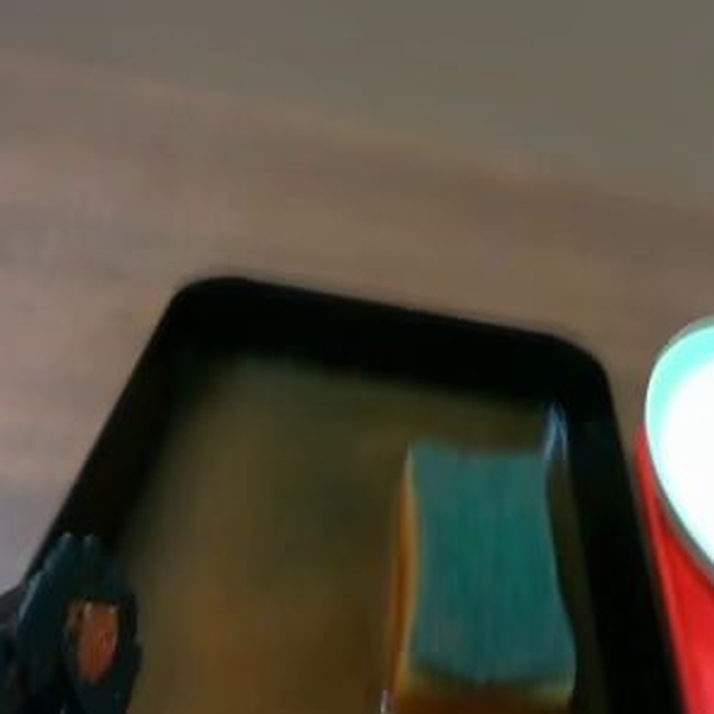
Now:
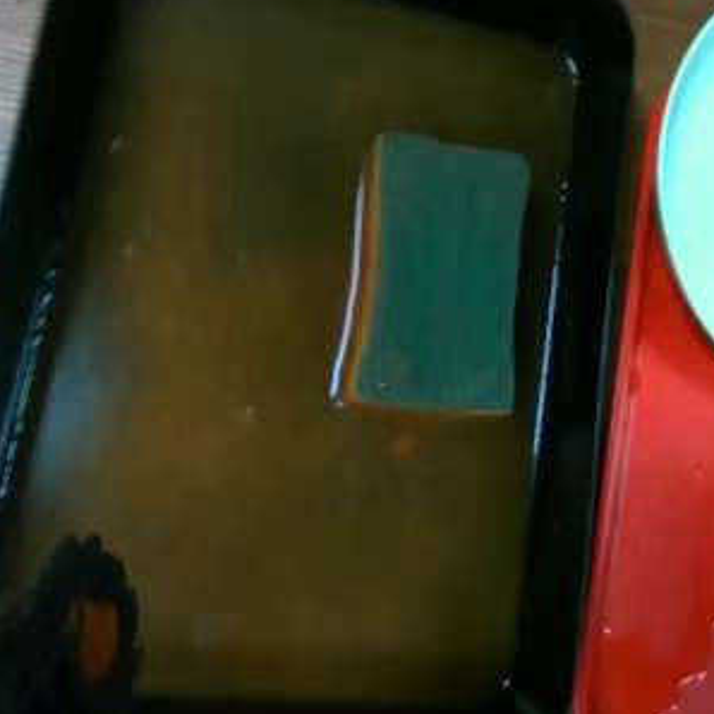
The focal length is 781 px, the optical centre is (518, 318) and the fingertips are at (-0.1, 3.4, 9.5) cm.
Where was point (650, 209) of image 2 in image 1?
[660, 514]
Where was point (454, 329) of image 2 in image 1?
[501, 595]
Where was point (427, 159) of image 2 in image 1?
[453, 461]
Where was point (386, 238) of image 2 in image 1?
[425, 522]
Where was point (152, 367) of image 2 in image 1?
[187, 681]
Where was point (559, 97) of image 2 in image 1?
[553, 446]
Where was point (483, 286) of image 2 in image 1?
[523, 556]
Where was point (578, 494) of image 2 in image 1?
out of view
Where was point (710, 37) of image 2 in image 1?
[666, 372]
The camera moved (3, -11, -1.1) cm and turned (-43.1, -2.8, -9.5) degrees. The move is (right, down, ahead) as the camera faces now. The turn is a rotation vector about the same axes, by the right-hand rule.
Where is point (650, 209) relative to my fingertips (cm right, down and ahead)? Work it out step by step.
Match in image 1: (660, 514)
Lens distortion: small
Without the rotation = (660, 514) rotated by (43.1, 2.8, 9.5) degrees = (734, -84)
Shift in y = -84 - 209 = -293 px
Pixels from centre = -84 - 318 = -402 px
Depth = (focal length · move down - pixels from centre · move ahead) / shift = (781 · (-11) - (-402) · (-1.1)) / (-293) = (-8591 - 442.2) / (-293) = -9033.2 / (-293) = 30.8 cm
Right of the camera = (x - centre x) · depth / focal length = (650 - 518) · 30.8 / 781 = 5.2 cm
Down from the camera = (y - centre y) · depth / focal length = (209 - 318) · 30.8 / 781 = -4.3 cm
From the fingertips = (right, down, depth) - fingertips = (5.2, -4.3, 30.8) - (-0.1, 3.4, 9.5) = (5.3, -7.7, 21.3) cm
Is that point where the fingertips would close? no
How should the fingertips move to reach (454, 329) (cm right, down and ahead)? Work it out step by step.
Match in image 1: (501, 595)
Lens distortion: small
Without the rotation = (501, 595) rotated by (43.1, 2.8, 9.5) degrees = (546, -24)
Shift in y = -24 - 329 = -353 px
Pixels from centre = -24 - 318 = -342 px
Depth = (focal length · move down - pixels from centre · move ahead) / shift = (781 · (-11) - (-342) · (-1.1)) / (-353) = (-8591 - 376.2) / (-353) = -8967.2 / (-353) = 25.4 cm
Right of the camera = (x - centre x) · depth / focal length = (454 - 518) · 25.4 / 781 = -2.1 cm
Down from the camera = (y - centre y) · depth / focal length = (329 - 318) · 25.4 / 781 = 0.4 cm
From the fingertips = (right, down, depth) - fingertips = (-2.1, 0.4, 25.4) - (-0.1, 3.4, 9.5) = (-2.0, -3.0, 15.9) cm
Is that point where the fingertips would close? no
